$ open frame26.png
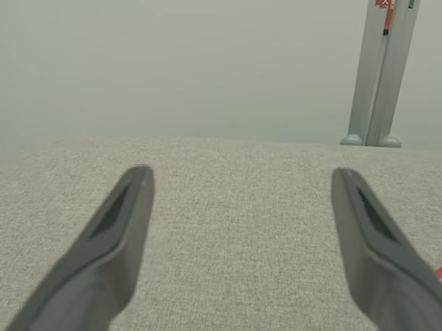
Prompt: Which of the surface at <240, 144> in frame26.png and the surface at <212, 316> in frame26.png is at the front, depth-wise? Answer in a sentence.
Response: It looks like the surface at <212, 316> in frame26.png is nearer.

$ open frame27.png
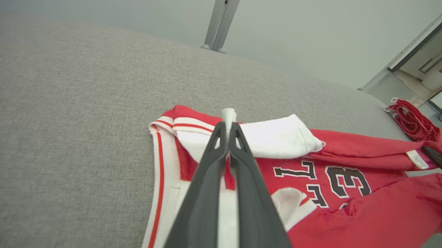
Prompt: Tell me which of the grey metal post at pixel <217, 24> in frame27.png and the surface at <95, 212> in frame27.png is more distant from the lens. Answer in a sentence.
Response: I think the grey metal post at pixel <217, 24> in frame27.png.

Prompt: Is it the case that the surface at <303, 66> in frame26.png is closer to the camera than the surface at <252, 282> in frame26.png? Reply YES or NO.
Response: NO

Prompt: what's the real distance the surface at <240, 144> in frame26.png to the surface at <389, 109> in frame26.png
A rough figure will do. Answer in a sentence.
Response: That's roughly 421 millimeters.

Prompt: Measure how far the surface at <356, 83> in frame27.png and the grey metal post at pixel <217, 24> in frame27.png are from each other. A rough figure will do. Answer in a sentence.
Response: That's roughly 884 millimeters.

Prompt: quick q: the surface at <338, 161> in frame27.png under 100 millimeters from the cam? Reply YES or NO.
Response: NO

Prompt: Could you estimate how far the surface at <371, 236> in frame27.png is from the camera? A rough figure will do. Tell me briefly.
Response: Maybe 177 millimeters.

